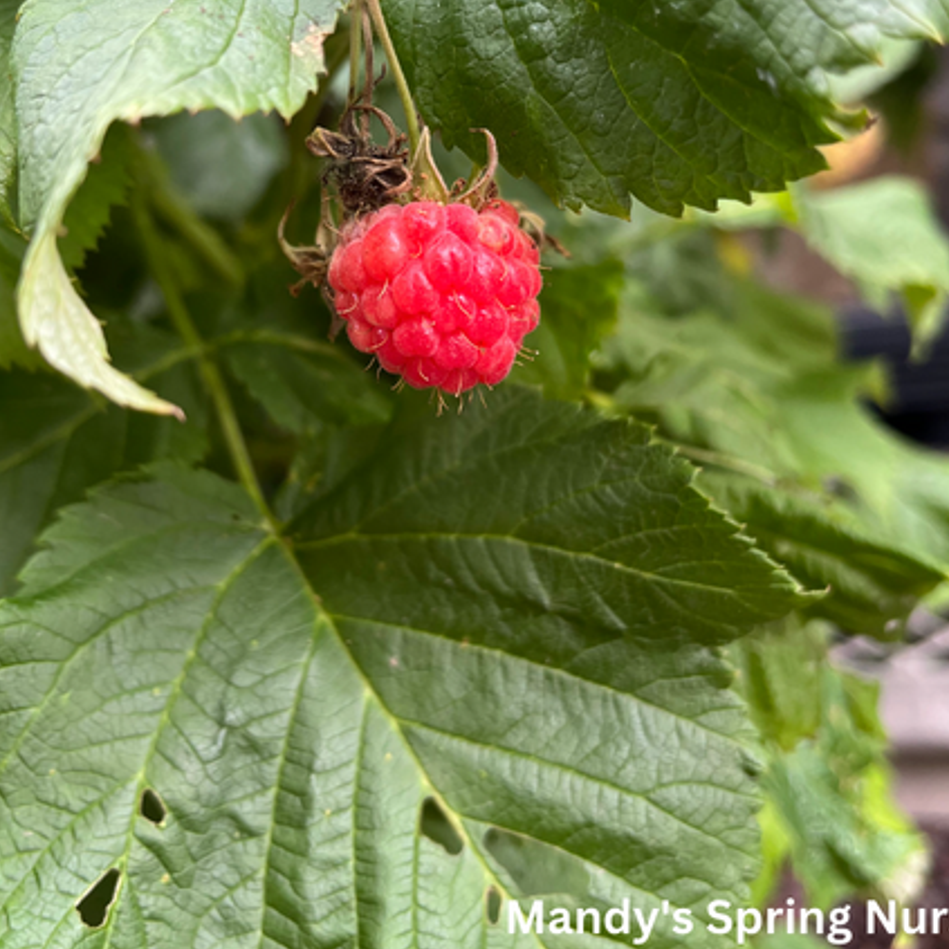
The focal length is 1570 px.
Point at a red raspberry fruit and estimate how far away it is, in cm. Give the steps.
Pixel: (438, 292)
Edge pixels: (330, 268), (537, 312)
Apparent size = sqrt((537 - 330)^2 + (312 - 268)^2) = 212 px
Physical size ≈ 1.8 cm
Distance = focal length * physical size / apparent size = 1570 * 1.8 / 212 = 13.3 cm
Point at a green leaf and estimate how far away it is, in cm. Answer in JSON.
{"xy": [144, 77], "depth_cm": 11.9}
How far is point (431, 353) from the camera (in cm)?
13.5
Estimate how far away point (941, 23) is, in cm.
12.6
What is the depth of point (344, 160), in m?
0.140
